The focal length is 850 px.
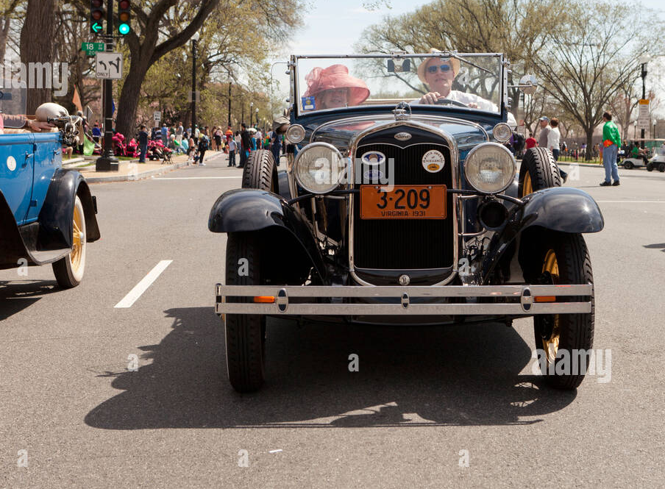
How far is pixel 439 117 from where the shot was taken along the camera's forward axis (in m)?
5.79

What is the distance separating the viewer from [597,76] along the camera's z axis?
59.5 metres

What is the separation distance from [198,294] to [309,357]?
223 cm

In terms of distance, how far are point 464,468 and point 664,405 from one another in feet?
4.47

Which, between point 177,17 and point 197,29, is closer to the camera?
point 197,29

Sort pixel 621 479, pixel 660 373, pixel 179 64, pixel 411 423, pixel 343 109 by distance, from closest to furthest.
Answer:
1. pixel 621 479
2. pixel 411 423
3. pixel 660 373
4. pixel 343 109
5. pixel 179 64

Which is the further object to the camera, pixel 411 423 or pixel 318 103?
pixel 318 103

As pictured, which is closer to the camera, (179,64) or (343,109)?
(343,109)

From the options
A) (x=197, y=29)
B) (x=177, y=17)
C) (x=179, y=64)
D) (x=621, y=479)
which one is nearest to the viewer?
(x=621, y=479)

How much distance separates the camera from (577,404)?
13.8ft

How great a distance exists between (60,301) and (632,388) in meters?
4.50

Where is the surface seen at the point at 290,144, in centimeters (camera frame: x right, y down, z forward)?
(-30, -70, 595)

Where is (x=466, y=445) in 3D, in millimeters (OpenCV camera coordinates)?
(573, 858, 3644)

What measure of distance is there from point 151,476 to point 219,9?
30.4 m

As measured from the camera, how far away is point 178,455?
11.6 ft

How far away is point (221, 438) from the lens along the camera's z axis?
12.3ft

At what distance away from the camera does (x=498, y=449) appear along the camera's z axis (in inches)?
141

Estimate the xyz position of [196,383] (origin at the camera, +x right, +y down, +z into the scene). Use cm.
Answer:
(-72, 74, 459)

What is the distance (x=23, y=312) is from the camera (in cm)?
654

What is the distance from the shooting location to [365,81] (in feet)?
21.1

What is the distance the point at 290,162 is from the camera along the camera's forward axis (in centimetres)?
597

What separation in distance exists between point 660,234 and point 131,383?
858cm

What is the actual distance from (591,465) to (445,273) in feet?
4.91
